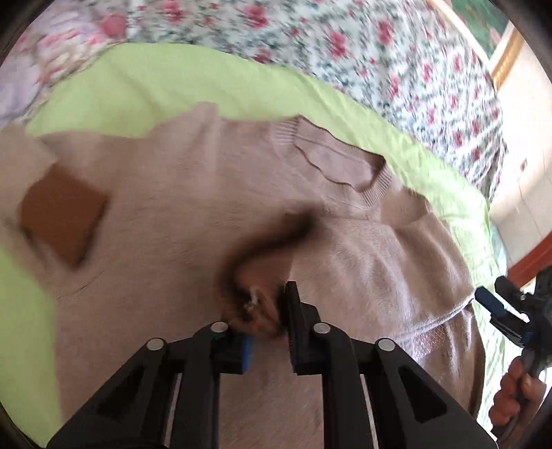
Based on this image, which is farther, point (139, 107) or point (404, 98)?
point (404, 98)

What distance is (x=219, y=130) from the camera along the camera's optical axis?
7.17 inches

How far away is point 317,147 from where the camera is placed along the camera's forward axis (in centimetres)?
22.9

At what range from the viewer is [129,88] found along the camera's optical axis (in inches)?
6.22

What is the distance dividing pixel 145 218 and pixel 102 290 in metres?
0.056

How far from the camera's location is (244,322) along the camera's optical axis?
0.269 ft

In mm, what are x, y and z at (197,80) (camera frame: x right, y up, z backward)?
(-90, 176, -193)

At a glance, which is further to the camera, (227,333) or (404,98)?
(404,98)

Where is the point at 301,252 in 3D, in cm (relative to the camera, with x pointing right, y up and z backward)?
(2.1, -1.8, -16.4)

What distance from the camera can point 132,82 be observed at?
0.162 m

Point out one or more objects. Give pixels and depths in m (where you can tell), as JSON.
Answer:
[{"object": "sweater", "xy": [179, 214], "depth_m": 0.136}, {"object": "sleeve", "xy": [390, 263]}, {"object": "green sheet", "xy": [138, 83], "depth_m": 0.164}]

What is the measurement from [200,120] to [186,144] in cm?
3.8

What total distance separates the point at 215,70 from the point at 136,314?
0.278m

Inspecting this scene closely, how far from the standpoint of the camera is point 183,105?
17.5 centimetres

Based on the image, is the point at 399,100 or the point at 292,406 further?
the point at 399,100

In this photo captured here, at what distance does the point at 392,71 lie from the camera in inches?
9.95

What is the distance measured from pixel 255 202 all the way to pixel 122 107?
175 millimetres

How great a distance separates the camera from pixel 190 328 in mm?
107
